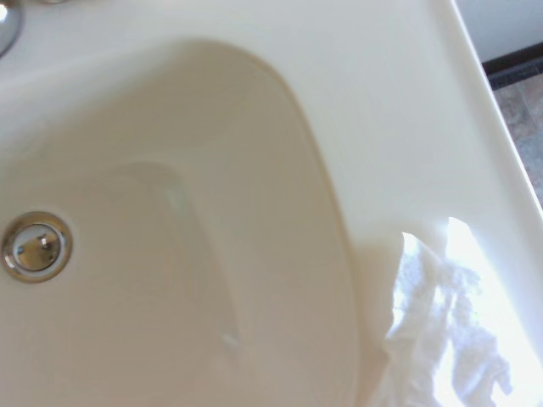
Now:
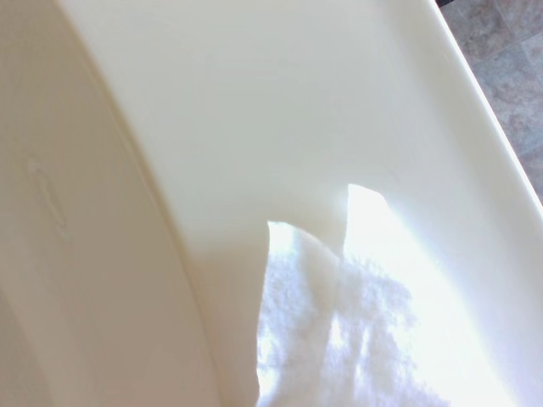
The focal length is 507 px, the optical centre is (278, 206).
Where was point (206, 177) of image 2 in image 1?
[358, 207]
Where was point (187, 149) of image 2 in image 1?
[349, 189]
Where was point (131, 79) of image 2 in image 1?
[321, 146]
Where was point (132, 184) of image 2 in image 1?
[313, 206]
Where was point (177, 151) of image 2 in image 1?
[343, 190]
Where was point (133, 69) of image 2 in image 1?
[322, 140]
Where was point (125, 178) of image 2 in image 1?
[308, 202]
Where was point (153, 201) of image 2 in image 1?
[324, 217]
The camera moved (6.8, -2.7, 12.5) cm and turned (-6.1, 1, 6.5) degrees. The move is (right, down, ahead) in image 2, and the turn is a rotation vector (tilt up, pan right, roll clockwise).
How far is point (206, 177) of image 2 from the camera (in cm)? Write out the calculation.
Match in image 1: (358, 207)
Lens distortion: small
Corrected for the turn = (358, 207) rotated by (6.1, -1, -6.5) degrees = (346, 144)
Disparity in x = 346 - 206 = 140 px
Pixels from centre = 346 - 278 = 68 px
Depth = (focal length · move right - pixels from centre · move ahead) / disparity = (507 · 6.8 - 68 · 12.5) / 140 = (3447.6 - 850) / 140 = 2597.6 / 140 = 18.6 cm
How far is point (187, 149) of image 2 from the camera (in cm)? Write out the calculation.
Match in image 1: (349, 189)
Lens distortion: small
Corrected for the turn = (349, 189) rotated by (6.1, -1, -6.5) degrees = (335, 127)
Disparity in x = 335 - 187 = 148 px
Pixels from centre = 335 - 278 = 57 px
Depth = (focal length · move right - pixels from centre · move ahead) / disparity = (507 · 6.8 - 57 · 12.5) / 148 = (3447.6 - 712.5) / 148 = 2735.1 / 148 = 18.5 cm
